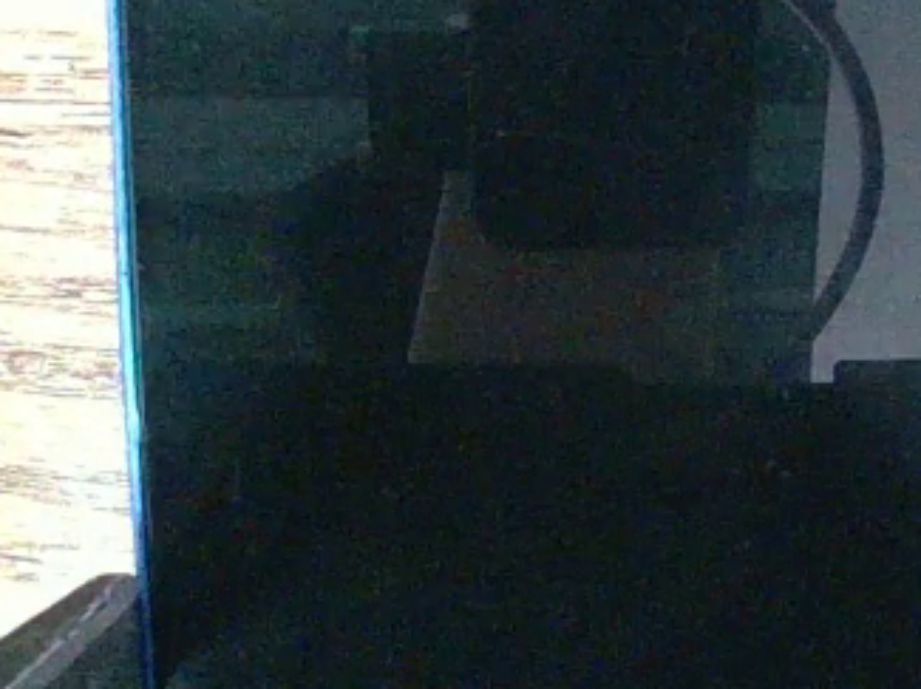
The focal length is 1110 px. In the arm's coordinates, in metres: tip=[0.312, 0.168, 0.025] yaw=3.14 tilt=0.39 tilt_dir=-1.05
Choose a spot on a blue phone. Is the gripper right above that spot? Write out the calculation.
Blue phone: pixel (573, 140)
Going straight down, the gripper lands at: (585, 648)
Error right in the image ≈ 0.000 m
Error up in the image ≈ 0.043 m
Image right, in the arm's axes = (cos(yaw), sin(yaw)) = (cos(3.14), sin(3.14)) = (-1.000, 0.002)
Image up, in the arm's axes = (-sin(yaw), cos(yaw)) = (-0.002, -1.000)
Move = error right × image right + error up × image up = 0.000 × (-1.000, 0.002) + 0.043 × (-0.002, -1.000) = (0.000, -0.043) m
Target = tip + move = (0.312, 0.168) + (0.000, -0.043) = (0.312, 0.125) m
Distance to move = √(0.000² + (-0.043)²) = 0.043 m
Lined up (within 0.02 m)? 0.043 ≥ 0.02, so no
